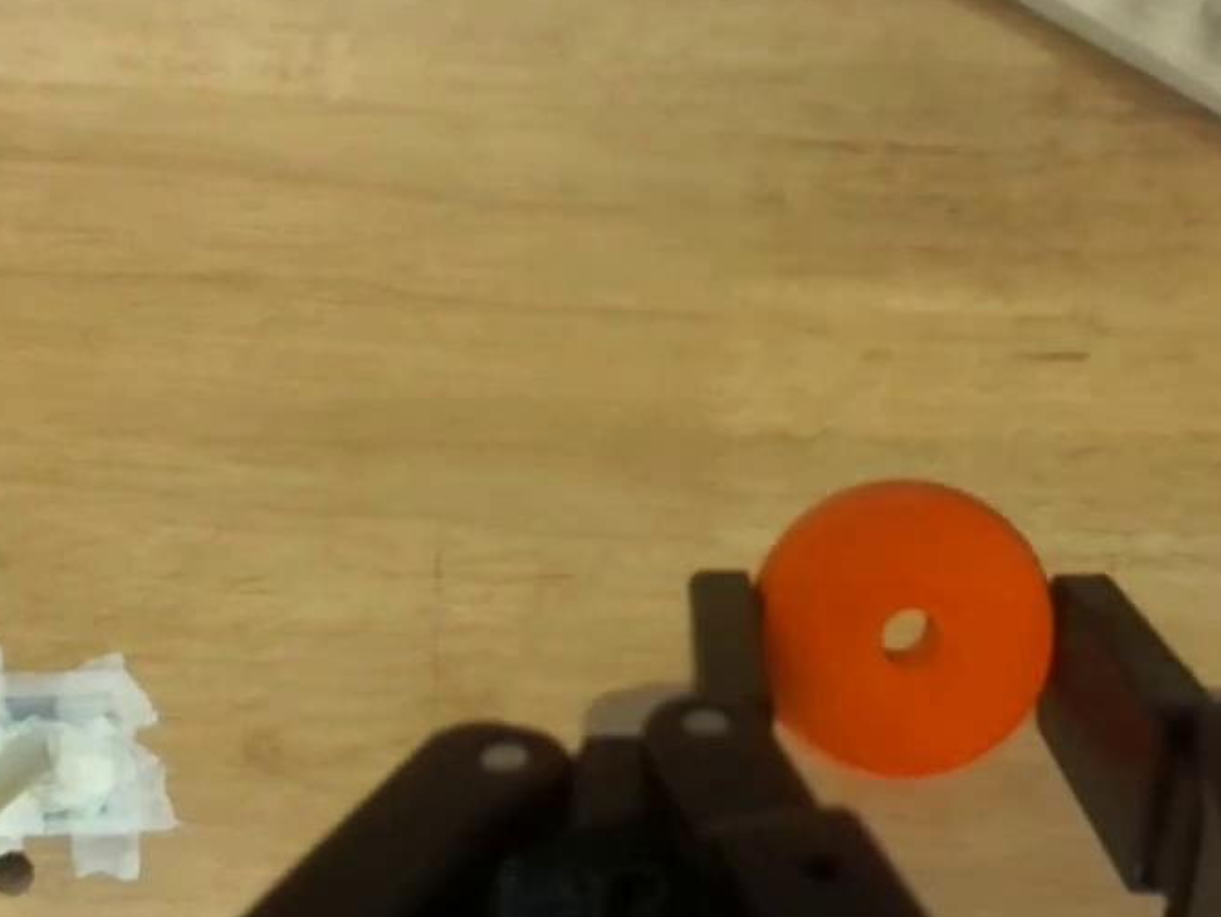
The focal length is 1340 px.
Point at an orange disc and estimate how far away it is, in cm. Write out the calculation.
Location: (899, 580)
Edge pixels: (894, 480), (922, 774)
Apparent size = √((922 − 894)² + (774 − 480)²) = 295 px
True size ≈ 3.7 cm
Depth = focal length × true size ÷ apparent size = 1340 × 3.7 ÷ 295 = 16.8 cm
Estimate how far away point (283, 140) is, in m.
0.232
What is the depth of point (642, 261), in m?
0.235
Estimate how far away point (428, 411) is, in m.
0.240
